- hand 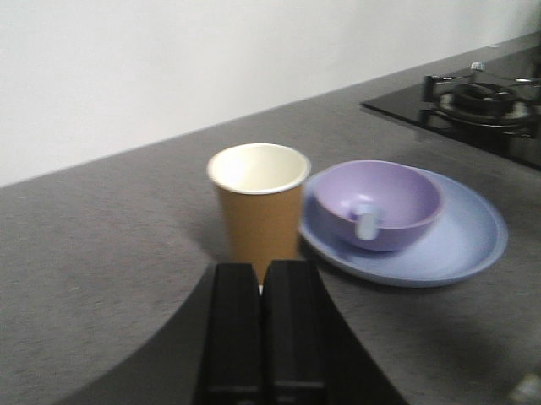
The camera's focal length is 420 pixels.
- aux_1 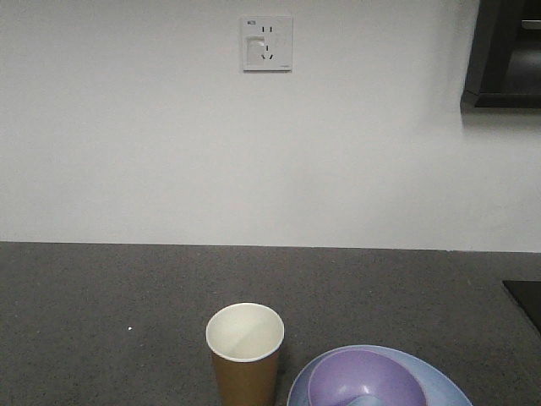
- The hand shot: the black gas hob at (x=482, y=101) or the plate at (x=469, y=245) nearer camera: the plate
